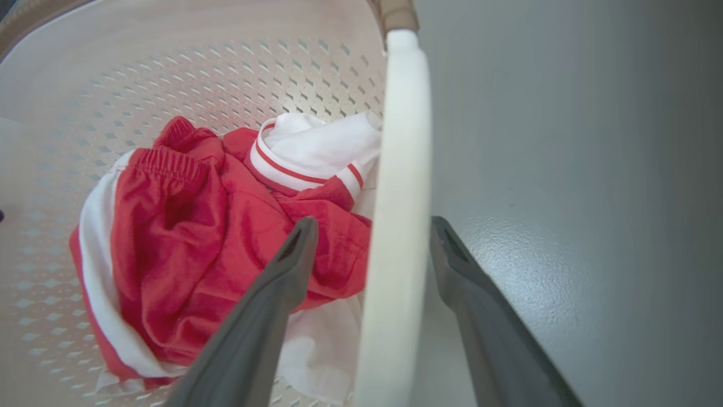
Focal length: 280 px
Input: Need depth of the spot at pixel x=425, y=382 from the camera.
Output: 16.5 cm.
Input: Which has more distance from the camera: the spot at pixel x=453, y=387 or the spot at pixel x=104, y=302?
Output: The spot at pixel x=453, y=387.
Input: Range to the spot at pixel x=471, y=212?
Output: 17.6 cm.
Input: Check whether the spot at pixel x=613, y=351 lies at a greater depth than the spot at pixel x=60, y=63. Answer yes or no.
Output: No.
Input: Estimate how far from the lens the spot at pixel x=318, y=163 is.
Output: 16.7 cm.
